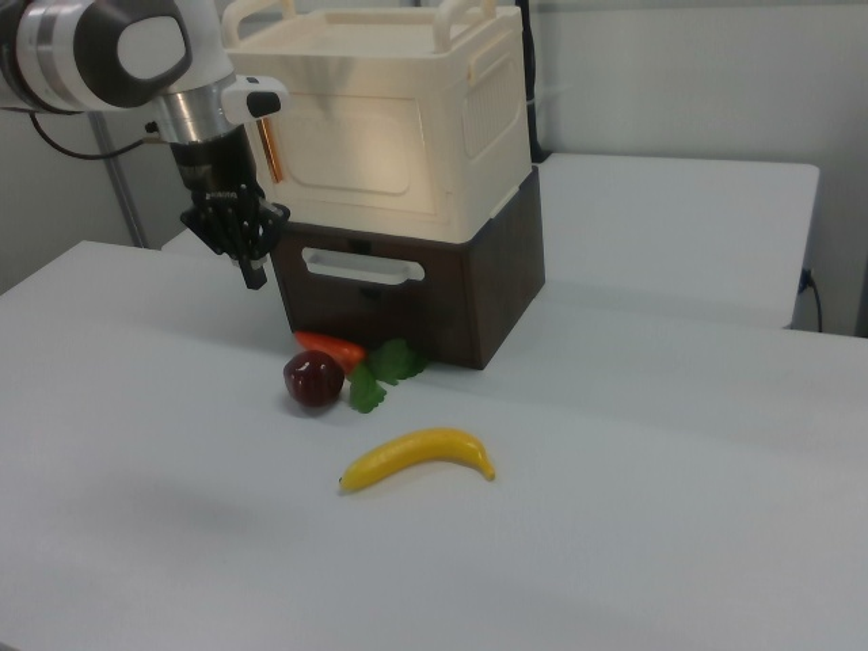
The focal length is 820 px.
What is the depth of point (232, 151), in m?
0.808
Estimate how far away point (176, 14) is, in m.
0.715
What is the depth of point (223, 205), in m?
0.854
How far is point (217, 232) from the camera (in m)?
0.871
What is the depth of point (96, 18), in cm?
65.5
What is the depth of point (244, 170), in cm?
82.5
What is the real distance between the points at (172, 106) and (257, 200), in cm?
12.2
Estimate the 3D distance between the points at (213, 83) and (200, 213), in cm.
16.3
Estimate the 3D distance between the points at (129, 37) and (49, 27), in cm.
6.4
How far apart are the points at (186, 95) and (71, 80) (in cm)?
11.3
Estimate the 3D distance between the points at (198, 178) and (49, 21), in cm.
19.4
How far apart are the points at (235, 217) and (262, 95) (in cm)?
12.8
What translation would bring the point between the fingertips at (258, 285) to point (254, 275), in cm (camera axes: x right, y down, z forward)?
-0.1, -0.9, -1.8
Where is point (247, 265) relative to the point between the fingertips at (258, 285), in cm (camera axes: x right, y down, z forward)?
-0.6, -2.1, -2.7
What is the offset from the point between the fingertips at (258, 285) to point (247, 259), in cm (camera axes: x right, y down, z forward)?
-0.4, -2.6, -3.3
